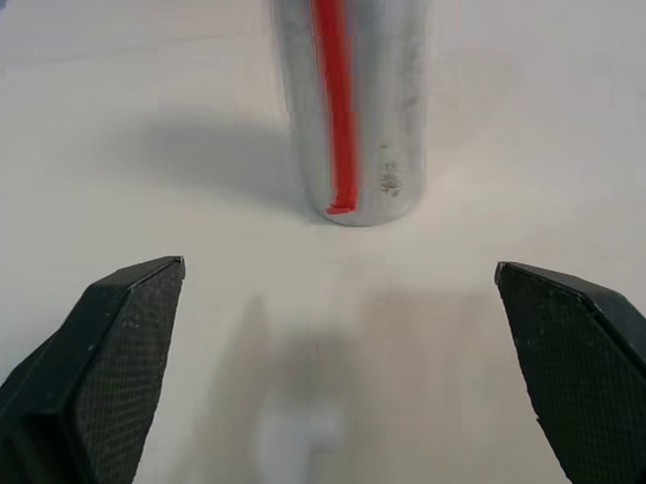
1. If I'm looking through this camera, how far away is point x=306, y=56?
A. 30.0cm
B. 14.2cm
B
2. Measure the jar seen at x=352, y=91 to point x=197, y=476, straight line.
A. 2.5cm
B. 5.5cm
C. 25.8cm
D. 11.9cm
D
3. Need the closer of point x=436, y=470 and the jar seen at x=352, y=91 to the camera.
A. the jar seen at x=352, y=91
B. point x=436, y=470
B
